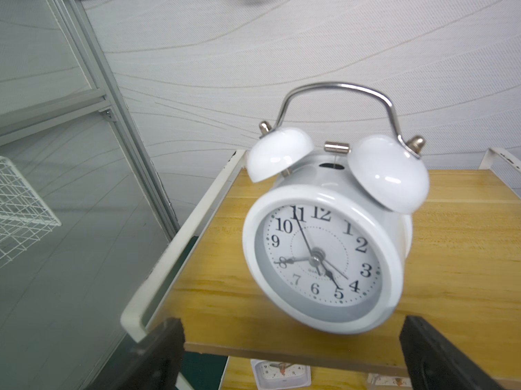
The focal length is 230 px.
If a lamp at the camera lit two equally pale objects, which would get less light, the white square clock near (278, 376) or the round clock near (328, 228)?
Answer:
the white square clock
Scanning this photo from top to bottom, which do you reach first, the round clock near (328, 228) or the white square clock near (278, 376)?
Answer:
the round clock
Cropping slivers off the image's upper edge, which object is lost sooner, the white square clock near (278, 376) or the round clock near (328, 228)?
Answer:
the round clock
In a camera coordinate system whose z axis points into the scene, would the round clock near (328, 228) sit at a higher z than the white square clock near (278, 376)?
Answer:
no
